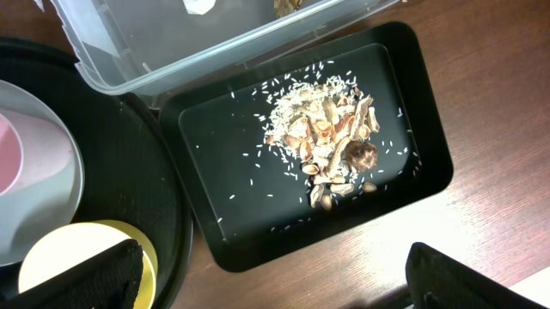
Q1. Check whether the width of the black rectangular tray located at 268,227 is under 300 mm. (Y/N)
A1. Y

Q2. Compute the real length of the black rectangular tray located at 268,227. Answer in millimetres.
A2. 276 mm

